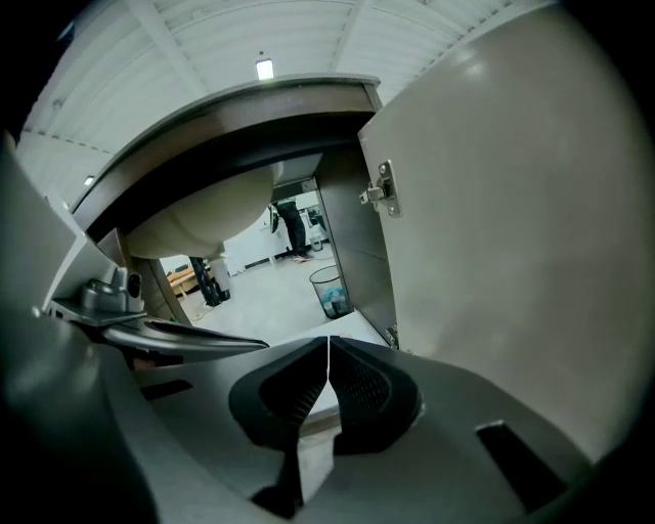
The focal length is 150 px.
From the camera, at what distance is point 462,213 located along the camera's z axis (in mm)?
105

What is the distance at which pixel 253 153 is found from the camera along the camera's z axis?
130mm

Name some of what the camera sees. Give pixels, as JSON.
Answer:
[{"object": "cabinet door", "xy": [512, 235]}]

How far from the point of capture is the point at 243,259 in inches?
125.79

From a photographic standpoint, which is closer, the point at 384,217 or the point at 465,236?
the point at 465,236

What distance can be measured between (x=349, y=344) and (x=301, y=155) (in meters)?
0.181

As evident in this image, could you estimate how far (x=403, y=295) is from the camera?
0.228m

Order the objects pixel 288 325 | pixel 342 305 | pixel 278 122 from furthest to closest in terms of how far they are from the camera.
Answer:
pixel 288 325, pixel 342 305, pixel 278 122

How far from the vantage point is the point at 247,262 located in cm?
323.4

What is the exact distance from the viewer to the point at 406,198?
0.157 metres

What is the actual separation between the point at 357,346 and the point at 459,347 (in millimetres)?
154

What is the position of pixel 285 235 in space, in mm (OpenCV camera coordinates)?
(-953, -559, 3314)

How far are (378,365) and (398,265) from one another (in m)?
0.176

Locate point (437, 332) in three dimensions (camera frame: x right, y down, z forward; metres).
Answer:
(0.144, 0.094, 0.171)

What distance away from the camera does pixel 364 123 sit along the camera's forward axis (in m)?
0.149

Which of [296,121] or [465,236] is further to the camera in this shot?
[296,121]

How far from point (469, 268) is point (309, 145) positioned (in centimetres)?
19.9

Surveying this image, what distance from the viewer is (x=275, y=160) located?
0.141m
